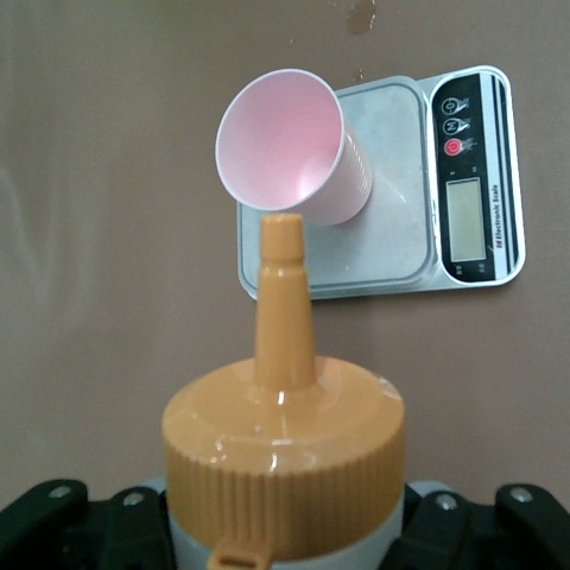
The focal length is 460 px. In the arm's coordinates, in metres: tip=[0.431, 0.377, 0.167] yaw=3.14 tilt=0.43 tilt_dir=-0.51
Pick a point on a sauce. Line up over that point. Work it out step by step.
Sauce: at (284, 458)
Where the gripper would land: (410, 390)
Offset right in the image ≈ 0.035 m (measured parallel to the ground, though from here the point appears left of the landing spot)
Offset up in the image ≈ 0.023 m (measured parallel to the ground, though from here the point appears below the landing spot)
Image right, in the arm's axes = (cos(yaw), sin(yaw)) = (cos(3.14), sin(3.14)) = (-1.000, 0.002)
Image up, in the arm's axes = (-sin(yaw), cos(yaw)) = (-0.002, -1.000)
Move = offset right × image right + offset up × image up = 0.035 × (-1.000, 0.002) + 0.023 × (-0.002, -1.000) = (-0.035, -0.023) m
Goal = tip + move = (0.431, 0.377) + (-0.035, -0.023) = (0.396, 0.354) m
Length of the move = √((-0.035)² + (-0.023)²) = 0.042 m
Lined up before the move (within 0.02 m)? 0.042 ≥ 0.02, so no
